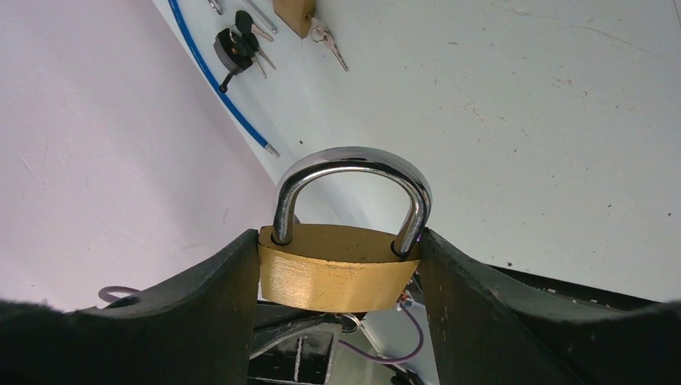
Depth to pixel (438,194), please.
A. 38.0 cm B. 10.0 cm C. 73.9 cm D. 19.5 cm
A
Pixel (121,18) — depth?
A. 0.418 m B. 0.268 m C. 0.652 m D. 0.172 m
C
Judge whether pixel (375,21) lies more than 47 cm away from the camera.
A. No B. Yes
A
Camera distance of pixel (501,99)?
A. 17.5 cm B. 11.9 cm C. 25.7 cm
C
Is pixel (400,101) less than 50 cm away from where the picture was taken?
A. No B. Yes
B
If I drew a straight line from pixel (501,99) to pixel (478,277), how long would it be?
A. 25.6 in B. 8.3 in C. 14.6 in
B
